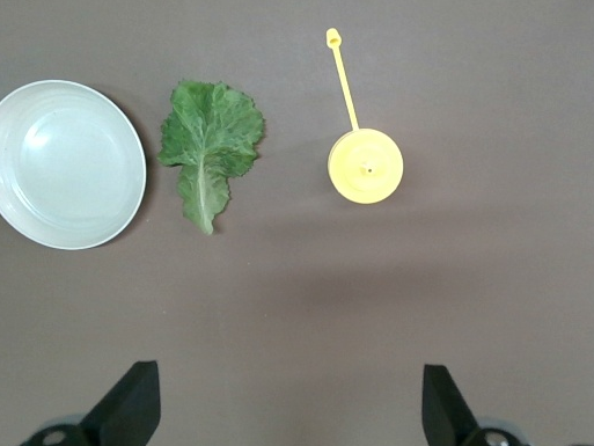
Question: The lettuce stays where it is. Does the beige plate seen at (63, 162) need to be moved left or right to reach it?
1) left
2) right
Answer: 2)

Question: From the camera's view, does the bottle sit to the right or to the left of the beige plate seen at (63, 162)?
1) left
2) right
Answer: 2)

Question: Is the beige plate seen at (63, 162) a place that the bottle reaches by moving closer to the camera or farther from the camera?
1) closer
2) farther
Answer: 2)

